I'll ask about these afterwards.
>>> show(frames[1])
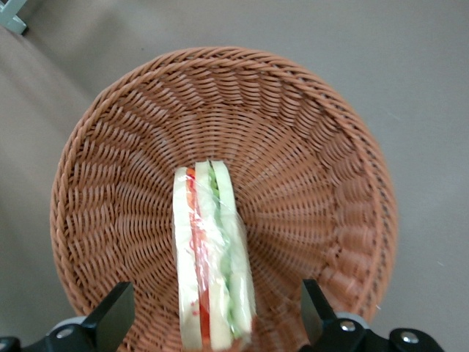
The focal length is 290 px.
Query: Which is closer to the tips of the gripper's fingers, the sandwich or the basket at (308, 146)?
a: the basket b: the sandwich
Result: b
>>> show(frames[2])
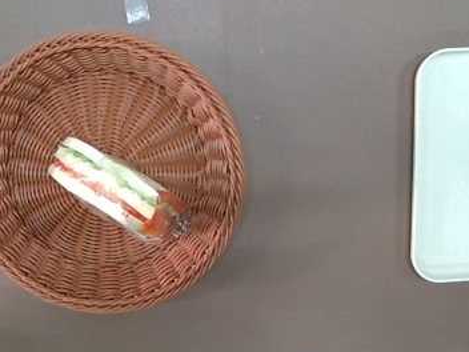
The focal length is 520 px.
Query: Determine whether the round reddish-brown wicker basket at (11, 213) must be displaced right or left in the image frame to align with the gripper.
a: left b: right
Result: b
